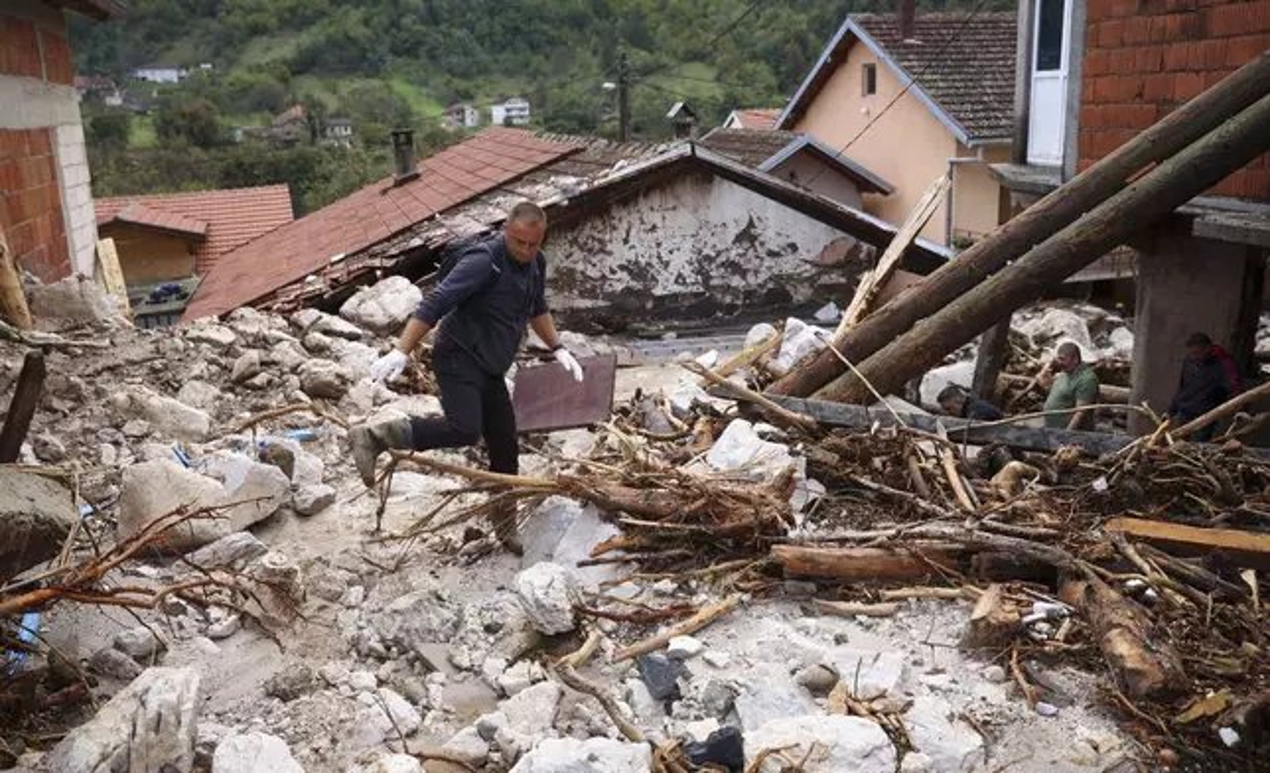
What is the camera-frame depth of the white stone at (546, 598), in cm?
366.2
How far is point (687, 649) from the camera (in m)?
3.48
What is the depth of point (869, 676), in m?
3.29
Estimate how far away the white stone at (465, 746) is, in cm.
301.6
